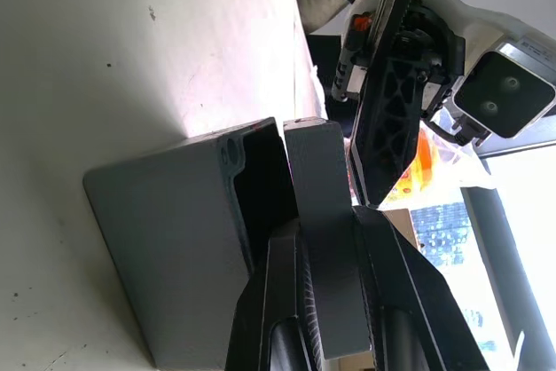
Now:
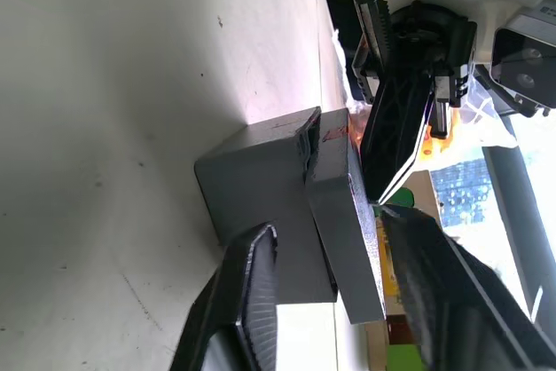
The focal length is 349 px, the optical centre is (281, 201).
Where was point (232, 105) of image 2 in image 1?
[162, 112]
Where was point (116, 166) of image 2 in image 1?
out of view
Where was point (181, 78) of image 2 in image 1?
[72, 62]
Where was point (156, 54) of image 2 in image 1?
[24, 20]
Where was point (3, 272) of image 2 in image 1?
out of view
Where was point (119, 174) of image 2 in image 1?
out of view
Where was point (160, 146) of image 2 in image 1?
[8, 142]
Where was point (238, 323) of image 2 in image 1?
on the gripper
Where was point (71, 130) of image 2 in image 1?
out of view
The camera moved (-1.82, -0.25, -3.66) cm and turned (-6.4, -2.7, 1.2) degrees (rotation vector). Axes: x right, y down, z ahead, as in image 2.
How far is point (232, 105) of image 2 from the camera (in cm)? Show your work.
Match in image 1: (162, 112)
Lens distortion: small
With the camera's turn undone = (162, 112) rotated by (6.4, 2.7, -1.2) degrees = (174, 73)
Disparity in x = 174 - 232 = -58 px
Pixels from centre = 174 - 281 = -107 px
Depth = (focal length * move right - pixels from centre * move ahead) / disparity = (349 * (-1.82) - (-107) * (-3.66)) / (-58) = (-635.18 - 391.62) / (-58) = -1026.8 / (-58) = 17.7 cm
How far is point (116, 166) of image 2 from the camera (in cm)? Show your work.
Match in image 1: out of view, so can't triangulate
Depth ≈ 9.6 cm
